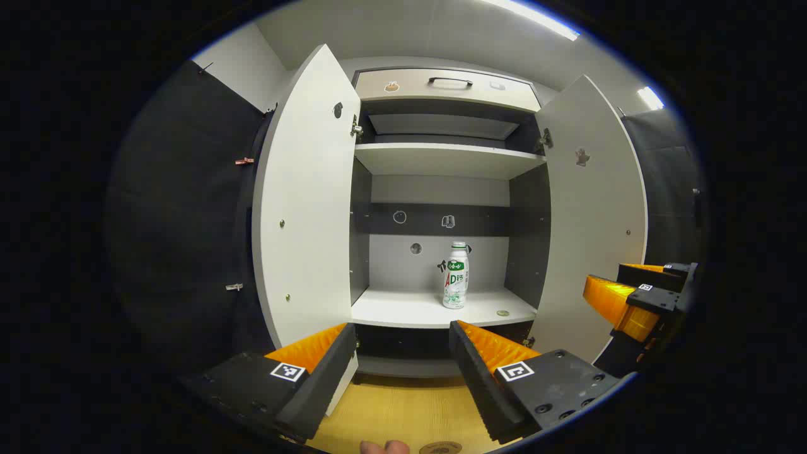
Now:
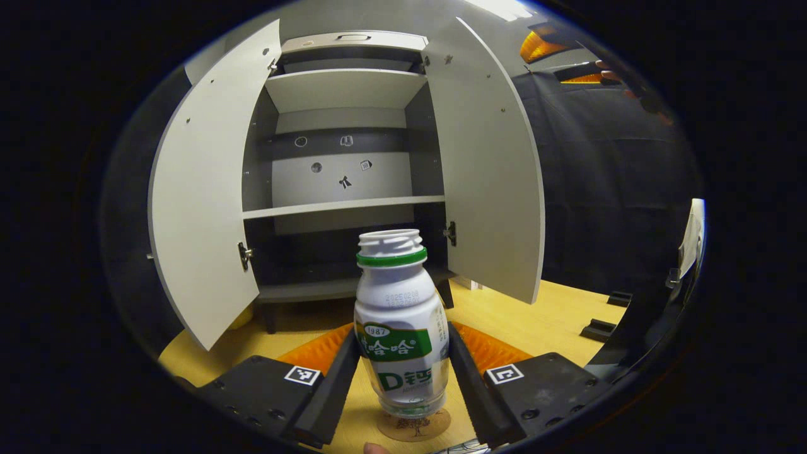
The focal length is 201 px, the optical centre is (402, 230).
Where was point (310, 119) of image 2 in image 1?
[408, 189]
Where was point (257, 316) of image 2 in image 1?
hidden
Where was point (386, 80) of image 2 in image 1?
[498, 160]
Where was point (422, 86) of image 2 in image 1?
[537, 166]
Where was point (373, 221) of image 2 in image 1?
hidden
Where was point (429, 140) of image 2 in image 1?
[536, 246]
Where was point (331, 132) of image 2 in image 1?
[431, 209]
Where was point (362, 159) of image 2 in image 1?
[462, 244]
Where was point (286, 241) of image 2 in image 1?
hidden
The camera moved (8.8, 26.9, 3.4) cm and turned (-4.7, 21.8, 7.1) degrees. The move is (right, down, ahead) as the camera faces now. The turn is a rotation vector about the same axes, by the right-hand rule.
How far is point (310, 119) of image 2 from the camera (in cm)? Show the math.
Same point in image 1: (408, 189)
Lens distortion: too large to triangulate
Depth ~ 58.5 cm
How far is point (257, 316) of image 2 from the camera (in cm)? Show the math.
Same point in image 1: hidden, so can't triangulate
Depth ~ 43.0 cm
